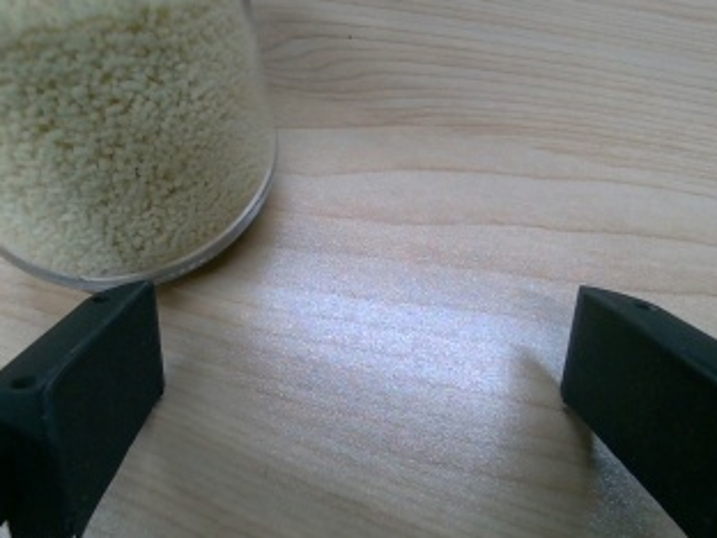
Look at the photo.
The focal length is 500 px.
What's the length of the vector from point (235, 359) to point (681, 442), in millimetres? Tell me briefly. -> Roughly 56 mm.
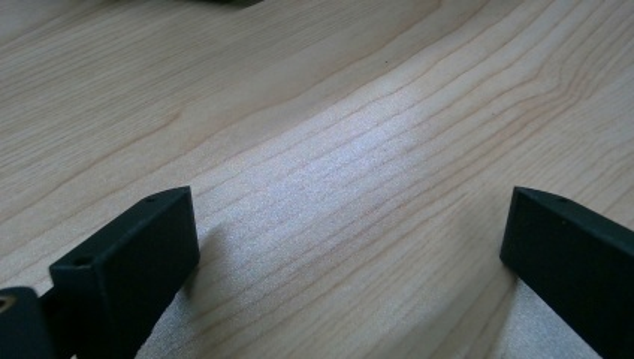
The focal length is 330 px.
What's the length of the vector from point (268, 60) to point (78, 160), in millimetres? Tell me briefly. -> Roughly 92 mm.
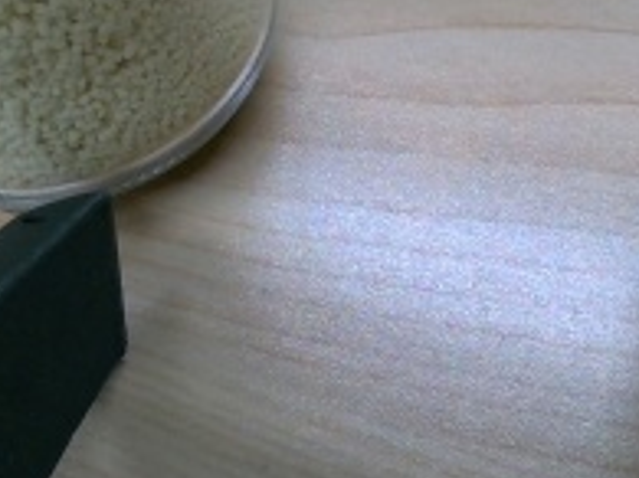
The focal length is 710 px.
What's the length of the vector from point (106, 391) to point (401, 345), in millimetres? Tell me briefly. -> Roughly 30 mm.
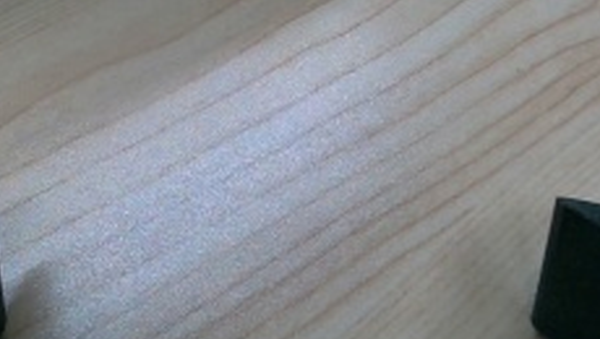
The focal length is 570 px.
What's the length of the vector from point (405, 48) to point (515, 259), in millimetres? Tell me briefly. -> Roughly 60 mm.
